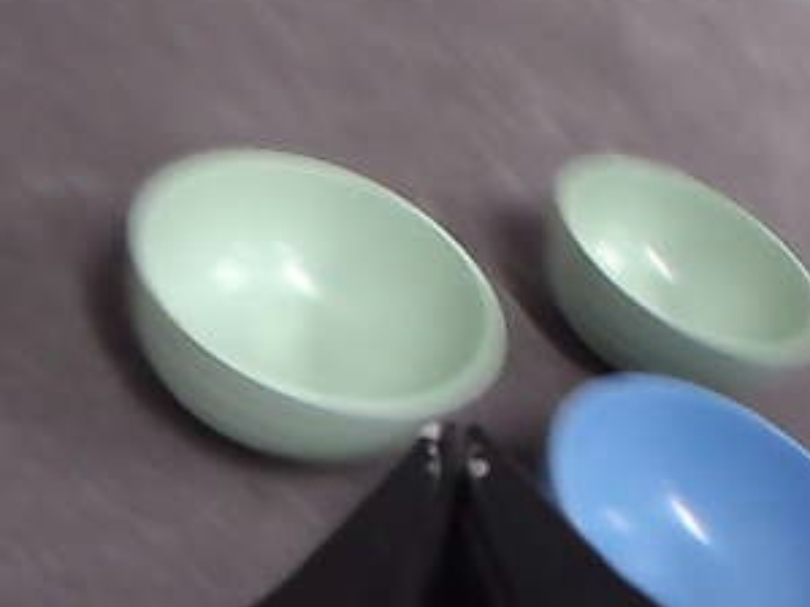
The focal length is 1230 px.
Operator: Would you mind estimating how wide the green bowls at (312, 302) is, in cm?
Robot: ~13.9 cm.
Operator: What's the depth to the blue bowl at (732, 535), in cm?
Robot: ~48.1 cm.
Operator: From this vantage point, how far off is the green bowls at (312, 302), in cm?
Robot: ~49.3 cm.
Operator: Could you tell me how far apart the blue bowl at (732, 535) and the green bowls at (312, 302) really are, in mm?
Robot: ~189 mm.
